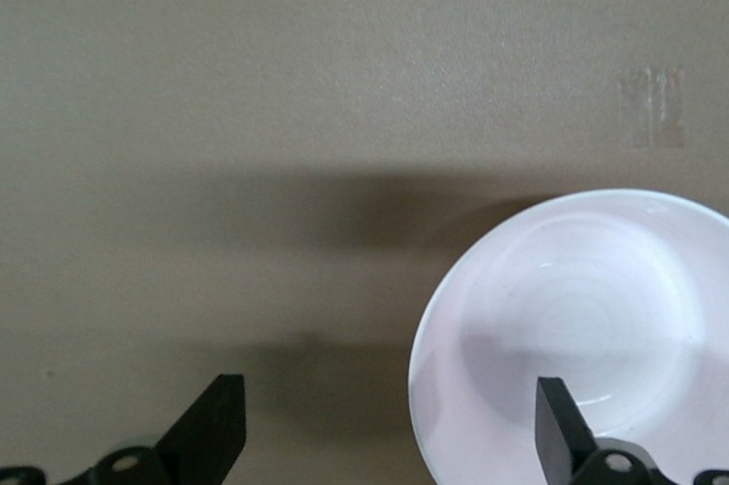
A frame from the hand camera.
What's the approach-axis offset to the pale pink bowl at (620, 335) from the fingertips, in m? Roughly is fine. -> 0.03 meters.
If the gripper were to line up with the pale pink bowl, would it shift left or right? -> Right.
